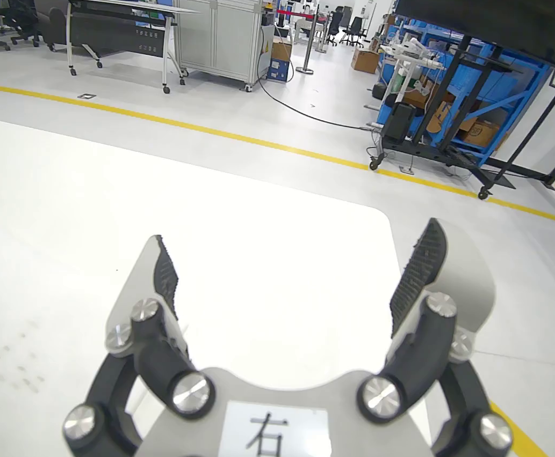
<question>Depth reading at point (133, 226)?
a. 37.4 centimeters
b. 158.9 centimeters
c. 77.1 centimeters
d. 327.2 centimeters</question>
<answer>a</answer>
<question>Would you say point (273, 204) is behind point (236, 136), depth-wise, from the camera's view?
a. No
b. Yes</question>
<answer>a</answer>
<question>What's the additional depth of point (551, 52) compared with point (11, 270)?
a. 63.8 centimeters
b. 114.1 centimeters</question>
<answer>b</answer>
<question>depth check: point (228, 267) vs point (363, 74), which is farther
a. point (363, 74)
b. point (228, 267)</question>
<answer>a</answer>
